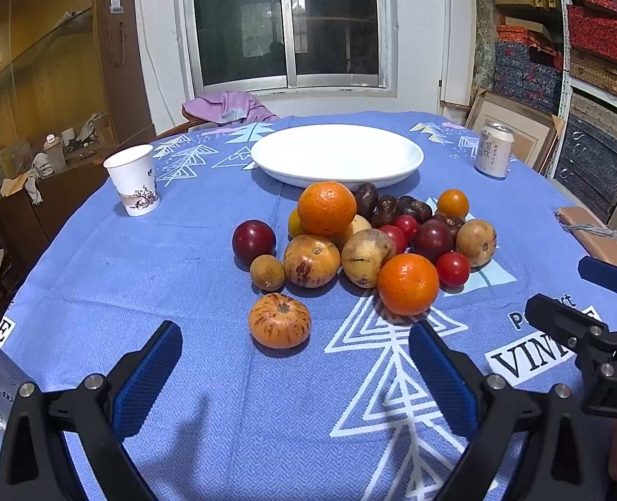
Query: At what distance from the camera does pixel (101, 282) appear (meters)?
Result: 0.226 m
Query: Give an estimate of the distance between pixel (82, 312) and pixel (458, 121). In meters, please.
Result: 1.919 m
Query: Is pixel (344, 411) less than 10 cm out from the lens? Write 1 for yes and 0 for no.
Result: 0
